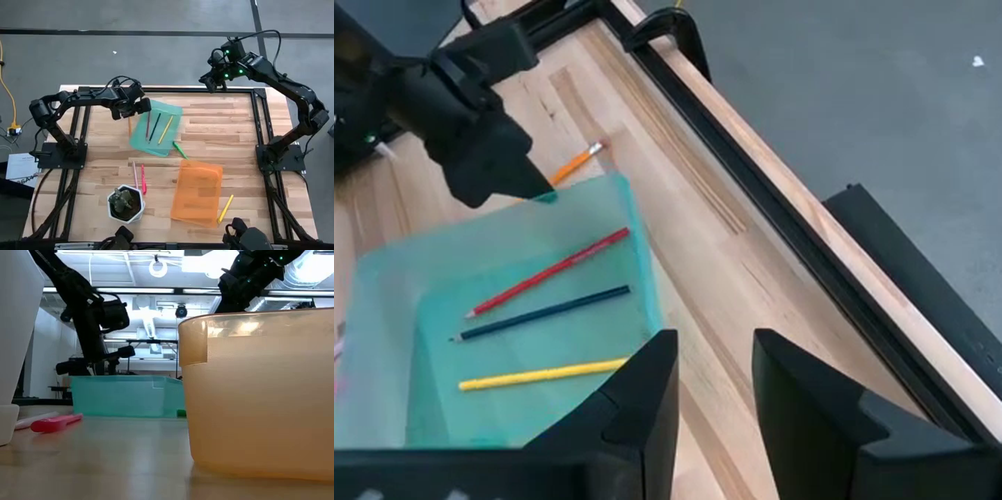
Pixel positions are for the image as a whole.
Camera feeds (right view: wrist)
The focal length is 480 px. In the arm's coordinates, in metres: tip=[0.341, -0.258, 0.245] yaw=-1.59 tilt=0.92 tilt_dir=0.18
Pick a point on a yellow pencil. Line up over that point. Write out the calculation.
Yellow pencil: at (543, 376)
Where the gripper would land: (784, 481)
Error right in the image ≈ -0.188 m
Error up in the image ≈ 0.084 m
Image right, in the arm's axes = (cos(yaw), sin(yaw)) = (cos(-1.59), sin(-1.59)) = (-0.019, -1.000)
Image up, in the arm's axes = (-sin(yaw), cos(yaw)) = (1.000, -0.019)
Move = error right * image right + error up * image up = -0.188 * (-0.019, -1.000) + 0.084 * (1.000, -0.019) = (0.088, 0.186) m
New position = tip + move = (0.341, -0.258) + (0.088, 0.186) = (0.429, -0.072) m
Length of the move = sqrt(0.088^2 + 0.186^2) = 0.206 m
Lined up before the move (within 0.02 m)? 0.206 >= 0.02, so no
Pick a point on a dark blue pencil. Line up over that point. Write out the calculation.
Dark blue pencil: at (544, 312)
Where the gripper would land: (784, 481)
Error right in the image ≈ -0.194 m
Error up in the image ≈ 0.142 m
Image right, in the arm's axes = (cos(yaw), sin(yaw)) = (cos(-1.59), sin(-1.59)) = (-0.019, -1.000)
Image up, in the arm's axes = (-sin(yaw), cos(yaw)) = (1.000, -0.019)
Move = error right * image right + error up * image up = -0.194 * (-0.019, -1.000) + 0.142 * (1.000, -0.019) = (0.146, 0.191) m
New position = tip + move = (0.341, -0.258) + (0.146, 0.191) = (0.487, -0.067) m
Length of the move = sqrt(0.146^2 + 0.191^2) = 0.240 m
Lined up before the move (within 0.02 m)? 0.240 >= 0.02, so no
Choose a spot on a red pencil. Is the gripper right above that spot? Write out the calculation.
Red pencil: at (547, 272)
Where the gripper would land: (784, 481)
Error right in the image ≈ -0.195 m
Error up in the image ≈ 0.181 m
Image right, in the arm's axes = (cos(yaw), sin(yaw)) = (cos(-1.59), sin(-1.59)) = (-0.019, -1.000)
Image up, in the arm's axes = (-sin(yaw), cos(yaw)) = (1.000, -0.019)
Move = error right * image right + error up * image up = -0.195 * (-0.019, -1.000) + 0.181 * (1.000, -0.019) = (0.185, 0.192) m
New position = tip + move = (0.341, -0.258) + (0.185, 0.192) = (0.526, -0.066) m
Length of the move = sqrt(0.185^2 + 0.192^2) = 0.267 m
Lined up (within 0.02 m)? 0.267 >= 0.02, so no
